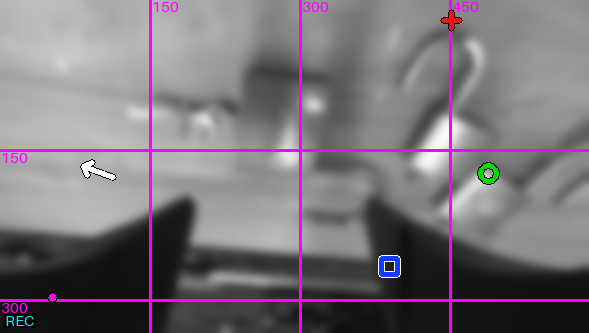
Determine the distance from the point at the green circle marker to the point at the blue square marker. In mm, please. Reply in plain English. ~139 mm
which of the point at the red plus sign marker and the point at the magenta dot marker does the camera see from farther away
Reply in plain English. It's the point at the red plus sign marker.
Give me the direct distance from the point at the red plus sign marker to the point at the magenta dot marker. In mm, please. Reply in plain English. It comes to 203 mm.
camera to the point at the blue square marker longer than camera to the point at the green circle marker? Nope
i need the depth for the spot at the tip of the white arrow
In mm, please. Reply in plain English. The camera is 204 mm from the spot at the tip of the white arrow.
